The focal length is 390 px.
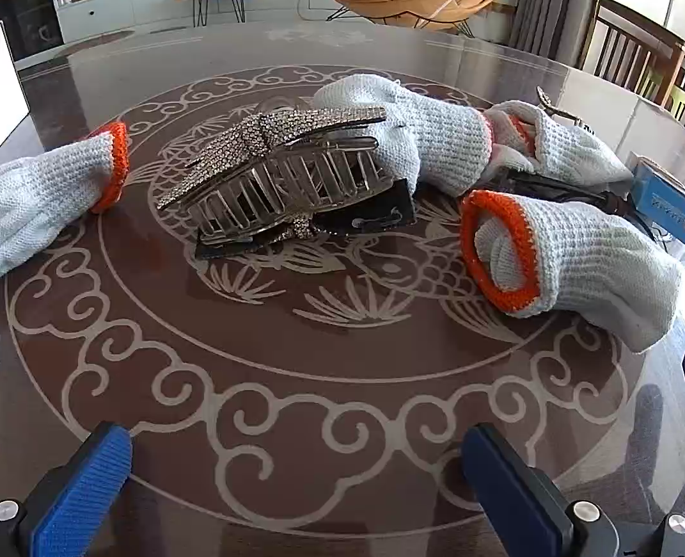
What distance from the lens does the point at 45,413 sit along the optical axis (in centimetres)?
10.4

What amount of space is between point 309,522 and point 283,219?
10.9 cm

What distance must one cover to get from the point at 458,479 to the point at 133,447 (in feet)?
0.341

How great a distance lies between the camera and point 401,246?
171 millimetres

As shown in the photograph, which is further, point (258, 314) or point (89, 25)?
point (89, 25)

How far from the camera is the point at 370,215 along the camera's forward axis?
0.499 feet

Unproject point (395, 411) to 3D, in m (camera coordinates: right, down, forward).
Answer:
(0.018, 0.043, 0.122)

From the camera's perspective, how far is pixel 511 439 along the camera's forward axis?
0.118m

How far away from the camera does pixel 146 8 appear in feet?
6.483

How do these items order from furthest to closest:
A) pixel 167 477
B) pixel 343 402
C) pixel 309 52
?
pixel 309 52, pixel 343 402, pixel 167 477

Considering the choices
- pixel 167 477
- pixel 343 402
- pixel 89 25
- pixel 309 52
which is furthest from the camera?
pixel 89 25

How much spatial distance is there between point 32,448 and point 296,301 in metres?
0.113

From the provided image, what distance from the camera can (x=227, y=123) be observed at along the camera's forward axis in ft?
0.762

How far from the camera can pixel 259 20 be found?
218.9cm

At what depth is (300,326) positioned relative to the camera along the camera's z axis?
0.458 feet

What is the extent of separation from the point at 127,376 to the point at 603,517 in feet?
0.480

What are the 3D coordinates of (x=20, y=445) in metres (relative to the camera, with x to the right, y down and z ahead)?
(-0.112, 0.057, 0.094)

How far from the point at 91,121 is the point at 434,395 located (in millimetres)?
295

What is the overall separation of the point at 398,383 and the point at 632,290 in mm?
102

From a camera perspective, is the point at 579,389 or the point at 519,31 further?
the point at 519,31

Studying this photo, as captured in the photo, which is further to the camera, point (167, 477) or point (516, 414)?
point (516, 414)

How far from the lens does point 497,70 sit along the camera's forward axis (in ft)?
1.233

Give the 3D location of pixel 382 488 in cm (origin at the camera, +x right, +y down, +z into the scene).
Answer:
(1.3, 6.2, 10.5)
